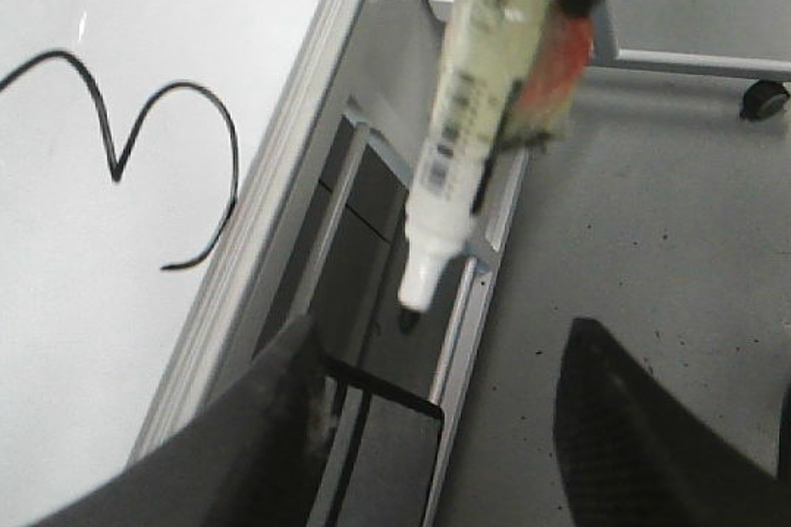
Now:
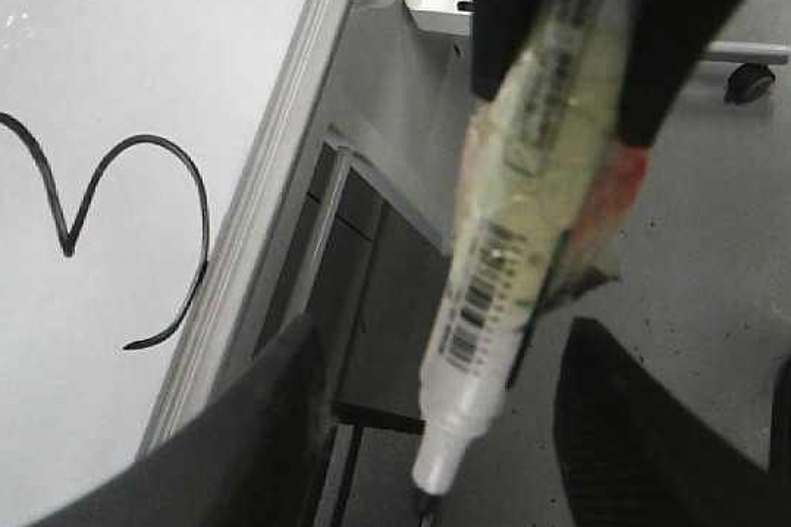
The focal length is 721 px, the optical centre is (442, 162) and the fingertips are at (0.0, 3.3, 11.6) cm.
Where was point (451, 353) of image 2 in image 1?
[429, 181]
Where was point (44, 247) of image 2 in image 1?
[96, 173]
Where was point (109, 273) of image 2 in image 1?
[150, 202]
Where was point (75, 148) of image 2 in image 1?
[125, 87]
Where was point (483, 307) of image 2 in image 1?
[453, 141]
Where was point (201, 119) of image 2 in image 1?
[235, 72]
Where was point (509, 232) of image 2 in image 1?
[473, 77]
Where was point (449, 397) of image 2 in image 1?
[427, 218]
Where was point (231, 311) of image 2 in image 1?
[255, 246]
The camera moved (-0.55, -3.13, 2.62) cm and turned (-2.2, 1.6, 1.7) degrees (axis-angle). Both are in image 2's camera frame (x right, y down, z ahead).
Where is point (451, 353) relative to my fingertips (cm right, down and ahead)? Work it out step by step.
Match in image 1: (429, 181)
Lens distortion: small
With the camera's turn undone = (429, 181) rotated by (2.2, -1.6, -1.7) degrees = (409, 154)
Disparity in y = 154 - 353 = -199 px
Pixels from centre = 154 - 162 = -8 px
Depth = (focal length * move down - pixels from centre * move ahead) / disparity = (721 * (-3.13) - (-8) * 2.62) / (-199) = (-2256.73 - (-20.96)) / (-199) = -2235.77 / (-199) = 11.2 cm
Right of the camera = (x - centre x) * depth / focal length = (451 - 442) * 11.2 / 721 = 0.1 cm
Down from the camera = (y - centre y) * depth / focal length = (353 - 162) * 11.2 / 721 = 3.0 cm
Offset = (right, down, depth) - fingertips = (0.1, 3.0, 11.2) - (0.0, 3.3, 11.6) = (0.1, -0.3, -0.4) cm
Between the fingers? yes
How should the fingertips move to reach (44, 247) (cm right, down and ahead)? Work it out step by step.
Match in image 1: (96, 173)
Lens distortion: small
With the camera's turn undone = (96, 173) rotated by (2.2, -1.6, -1.7) degrees = (71, 156)
Disparity in y = 156 - 247 = -91 px
Pixels from centre = 156 - 162 = -6 px
Depth = (focal length * move down - pixels from centre * move ahead) / disparity = (721 * (-3.13) - (-6) * 2.62) / (-91) = (-2256.73 - (-15.72)) / (-91) = -2241.01 / (-91) = 24.6 cm
Right of the camera ≈ -13.4 cm
Down from the camera ≈ 2.9 cm
Offset = (right, down, depth) - fingertips = (-13.4, 2.9, 24.6) - (0.0, 3.3, 11.6) = (-13.4, -0.4, 13.0) cm
Between the fingers? no
